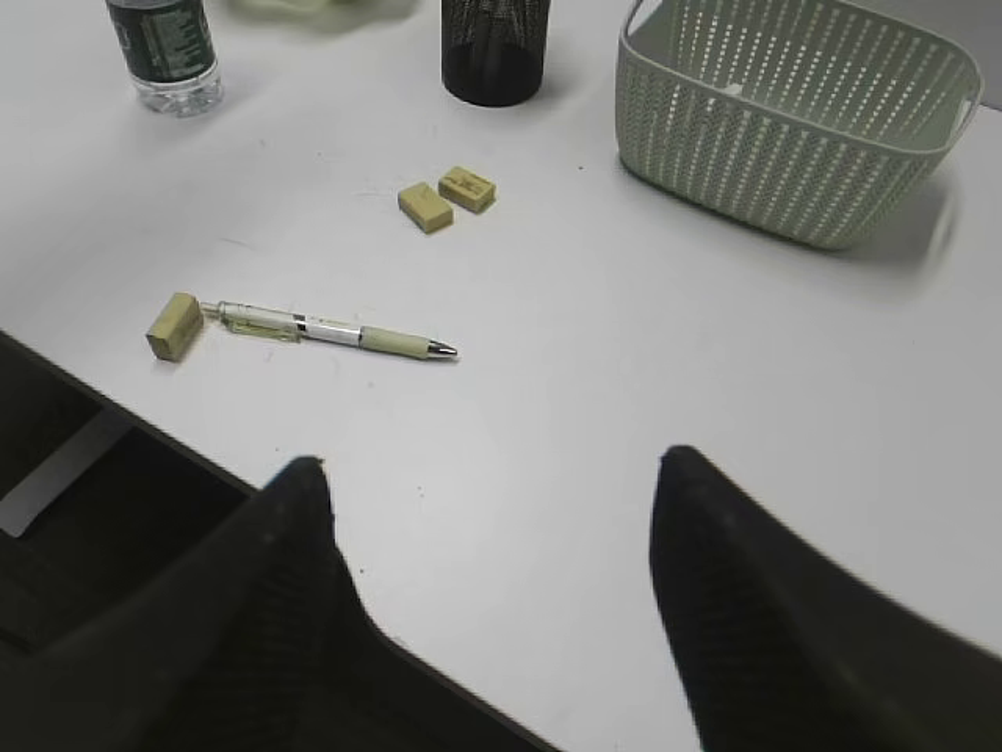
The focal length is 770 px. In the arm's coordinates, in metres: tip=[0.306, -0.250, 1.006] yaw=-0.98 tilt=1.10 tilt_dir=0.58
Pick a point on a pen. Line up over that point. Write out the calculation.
Pen: pixel (337, 331)
Where the gripper would land: below the picture
Error right in the picture ≈ -0.080 m
Error up in the picture ≈ 0.220 m
Picture right, in the arm's axes = (cos(yaw), sin(yaw)) = (cos(-0.98), sin(-0.98)) = (0.557, -0.830)
Picture up, in the arm's axes = (-sin(yaw), cos(yaw)) = (0.830, 0.557)
Move = error right × picture right + error up × picture up = -0.080 × (0.557, -0.830) + 0.220 × (0.830, 0.557) = (0.138, 0.189) m
New position = tip + move = (0.306, -0.250) + (0.138, 0.189) = (0.444, -0.061) m
Length of the move = √(0.138² + 0.189²) = 0.234 m
Lined up before the move (within 0.02 m)? 0.234 ≥ 0.02, so no
